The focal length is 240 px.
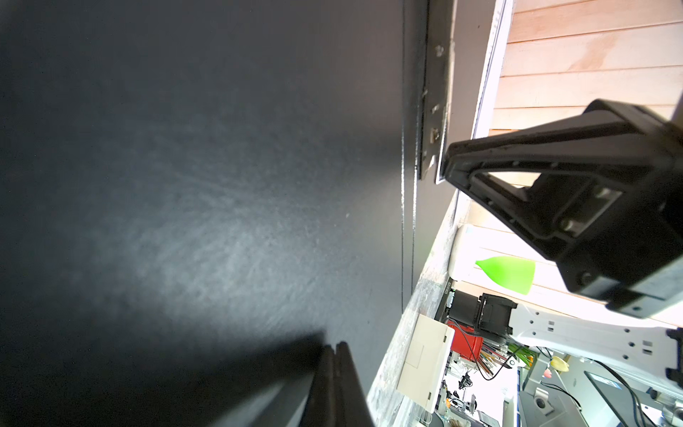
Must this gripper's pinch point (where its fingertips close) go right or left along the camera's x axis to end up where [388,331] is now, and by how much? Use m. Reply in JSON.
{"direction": "right", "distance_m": 0.041}

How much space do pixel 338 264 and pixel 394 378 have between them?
0.214 metres

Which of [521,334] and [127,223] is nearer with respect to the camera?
[127,223]

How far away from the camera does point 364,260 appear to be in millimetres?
110

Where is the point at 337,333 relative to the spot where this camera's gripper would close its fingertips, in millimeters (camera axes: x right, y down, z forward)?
(2, -6, 8)

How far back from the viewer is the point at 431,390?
0.260 m

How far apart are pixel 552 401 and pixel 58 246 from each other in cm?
122.7

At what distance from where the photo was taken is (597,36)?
20.10 inches

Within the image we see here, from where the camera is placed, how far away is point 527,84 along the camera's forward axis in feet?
1.953

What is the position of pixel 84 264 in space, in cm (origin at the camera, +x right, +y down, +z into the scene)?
(-3.3, 0.5, 3.1)

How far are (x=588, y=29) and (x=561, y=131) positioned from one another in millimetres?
664

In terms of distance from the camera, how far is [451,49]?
0.107 metres

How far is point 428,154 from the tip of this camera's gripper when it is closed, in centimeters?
11.4

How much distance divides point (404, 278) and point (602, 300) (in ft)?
0.344

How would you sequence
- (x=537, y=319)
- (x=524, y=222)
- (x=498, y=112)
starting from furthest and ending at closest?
(x=498, y=112), (x=537, y=319), (x=524, y=222)

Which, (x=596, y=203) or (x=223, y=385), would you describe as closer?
(x=223, y=385)

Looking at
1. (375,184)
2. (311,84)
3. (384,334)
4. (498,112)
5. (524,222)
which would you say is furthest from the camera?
(498,112)

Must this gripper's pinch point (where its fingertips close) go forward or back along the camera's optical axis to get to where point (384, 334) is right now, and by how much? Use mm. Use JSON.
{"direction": "forward", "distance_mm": 76}

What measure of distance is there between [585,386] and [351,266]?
1158mm

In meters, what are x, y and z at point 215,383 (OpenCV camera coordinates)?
(-0.027, 0.034, 0.054)

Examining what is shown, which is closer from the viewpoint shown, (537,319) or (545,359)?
(537,319)

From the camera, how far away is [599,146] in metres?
0.112

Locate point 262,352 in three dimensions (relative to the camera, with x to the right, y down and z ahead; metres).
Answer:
(-0.019, 0.033, 0.065)

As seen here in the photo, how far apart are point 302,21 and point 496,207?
0.148m

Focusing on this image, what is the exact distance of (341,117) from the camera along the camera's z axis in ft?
0.227

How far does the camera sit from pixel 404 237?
159 mm

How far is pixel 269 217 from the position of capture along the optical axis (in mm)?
56
